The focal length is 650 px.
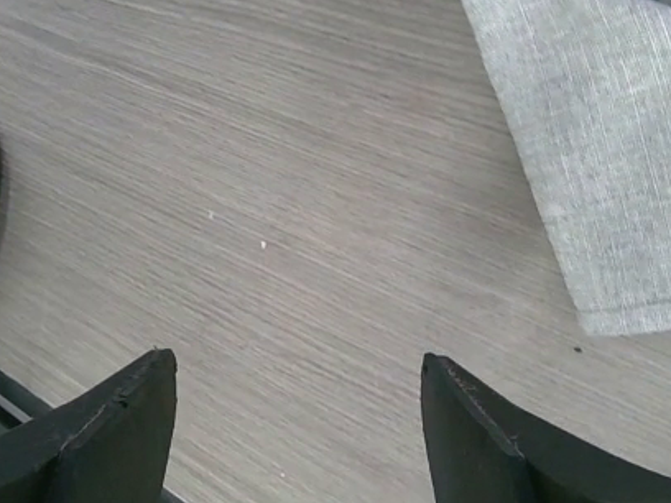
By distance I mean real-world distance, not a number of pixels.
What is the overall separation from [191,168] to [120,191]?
0.053 meters

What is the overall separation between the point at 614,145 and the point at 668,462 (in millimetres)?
129

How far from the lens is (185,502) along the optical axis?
0.378 metres

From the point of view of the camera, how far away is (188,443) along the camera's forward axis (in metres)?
0.369

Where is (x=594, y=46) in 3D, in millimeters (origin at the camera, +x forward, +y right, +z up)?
(222, 86, 68)

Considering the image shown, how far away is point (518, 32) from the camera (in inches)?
9.28

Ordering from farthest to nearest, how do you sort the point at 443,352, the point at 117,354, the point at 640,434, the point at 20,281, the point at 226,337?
1. the point at 20,281
2. the point at 117,354
3. the point at 226,337
4. the point at 443,352
5. the point at 640,434

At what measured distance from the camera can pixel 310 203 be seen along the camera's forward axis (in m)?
0.310

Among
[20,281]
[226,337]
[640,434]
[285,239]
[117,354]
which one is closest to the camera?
[640,434]

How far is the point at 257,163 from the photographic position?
0.319 meters

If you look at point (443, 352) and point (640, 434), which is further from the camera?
point (443, 352)

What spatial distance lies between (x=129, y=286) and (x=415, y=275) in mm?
176

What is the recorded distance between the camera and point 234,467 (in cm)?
35.6

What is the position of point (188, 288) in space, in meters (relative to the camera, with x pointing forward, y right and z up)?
(0.351, -0.081, -0.020)

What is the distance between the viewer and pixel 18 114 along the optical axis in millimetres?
390

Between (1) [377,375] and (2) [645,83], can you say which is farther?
(1) [377,375]

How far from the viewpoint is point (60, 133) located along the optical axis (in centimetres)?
37.7

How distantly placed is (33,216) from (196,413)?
0.538 feet

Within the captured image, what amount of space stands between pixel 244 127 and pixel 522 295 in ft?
0.504

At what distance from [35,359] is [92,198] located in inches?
5.06

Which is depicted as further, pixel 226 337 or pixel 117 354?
pixel 117 354

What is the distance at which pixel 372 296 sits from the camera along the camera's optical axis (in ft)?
0.990

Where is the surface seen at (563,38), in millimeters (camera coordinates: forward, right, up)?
(228, 78, 73)
